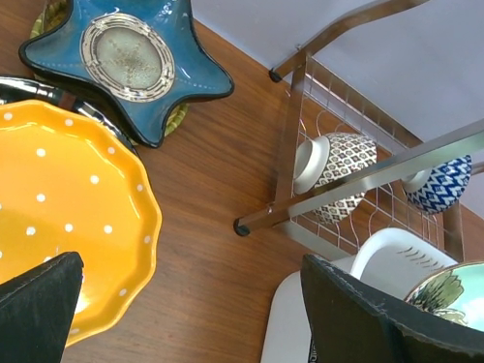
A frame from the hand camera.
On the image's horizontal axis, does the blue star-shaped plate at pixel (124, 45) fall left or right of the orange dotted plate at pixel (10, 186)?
Right.
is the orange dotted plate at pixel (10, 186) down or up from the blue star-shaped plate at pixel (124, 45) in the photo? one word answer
Down.
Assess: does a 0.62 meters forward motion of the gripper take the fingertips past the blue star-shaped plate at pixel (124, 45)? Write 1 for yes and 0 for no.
1
